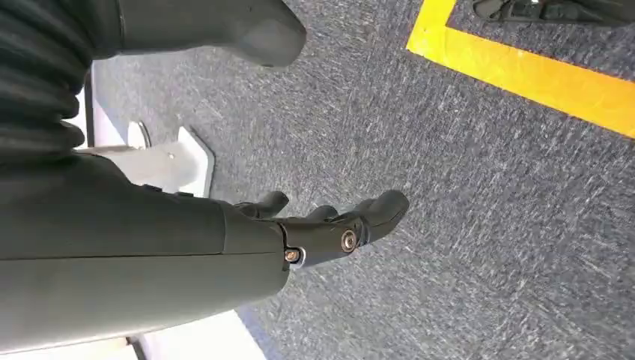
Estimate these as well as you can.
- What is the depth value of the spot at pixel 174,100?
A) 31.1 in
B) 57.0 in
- B) 57.0 in
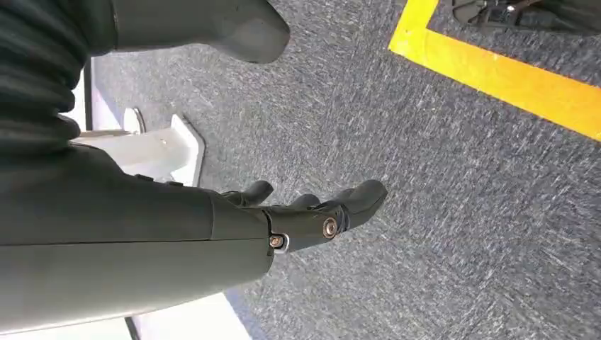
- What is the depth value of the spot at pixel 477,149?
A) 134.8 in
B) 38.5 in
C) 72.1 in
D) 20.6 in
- D) 20.6 in
